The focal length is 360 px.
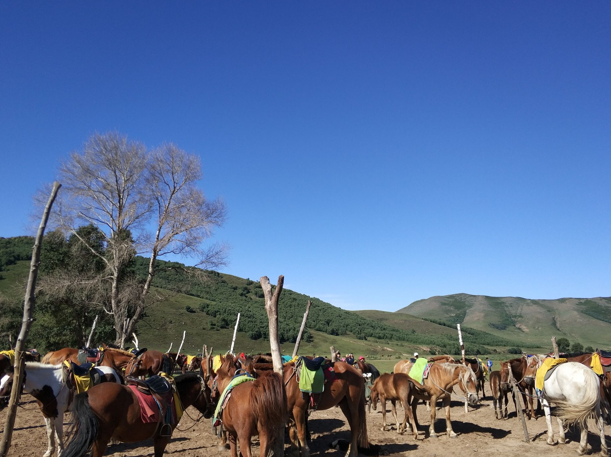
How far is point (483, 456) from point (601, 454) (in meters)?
2.41

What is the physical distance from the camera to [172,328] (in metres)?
44.9

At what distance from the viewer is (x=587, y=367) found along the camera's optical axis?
26.7 feet

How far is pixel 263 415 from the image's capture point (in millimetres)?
5058

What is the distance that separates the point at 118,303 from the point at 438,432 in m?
15.1

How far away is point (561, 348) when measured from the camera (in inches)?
1768

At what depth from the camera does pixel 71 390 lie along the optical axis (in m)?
6.85

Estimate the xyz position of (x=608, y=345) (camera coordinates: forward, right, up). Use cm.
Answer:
(7726, 6494, -2514)

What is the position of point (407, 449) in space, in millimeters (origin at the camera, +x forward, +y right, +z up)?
(8555, 2432, -5267)

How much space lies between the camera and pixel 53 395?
6573 millimetres

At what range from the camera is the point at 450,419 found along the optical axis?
9.75m

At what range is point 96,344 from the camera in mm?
26107

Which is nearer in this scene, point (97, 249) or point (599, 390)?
point (599, 390)

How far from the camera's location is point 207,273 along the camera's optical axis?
18.7 meters

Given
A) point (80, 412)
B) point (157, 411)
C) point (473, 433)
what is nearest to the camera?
point (80, 412)

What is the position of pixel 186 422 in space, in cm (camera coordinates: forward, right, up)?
(1125, -371, -605)

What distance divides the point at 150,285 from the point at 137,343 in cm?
298

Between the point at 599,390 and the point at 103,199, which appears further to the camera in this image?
the point at 103,199

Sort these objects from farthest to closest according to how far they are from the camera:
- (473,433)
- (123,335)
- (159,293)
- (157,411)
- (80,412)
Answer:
(159,293) → (123,335) → (473,433) → (157,411) → (80,412)

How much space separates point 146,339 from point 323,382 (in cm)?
3957

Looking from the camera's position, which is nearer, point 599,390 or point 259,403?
point 259,403

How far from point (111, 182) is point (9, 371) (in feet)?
37.8

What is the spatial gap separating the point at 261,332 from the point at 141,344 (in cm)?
1670
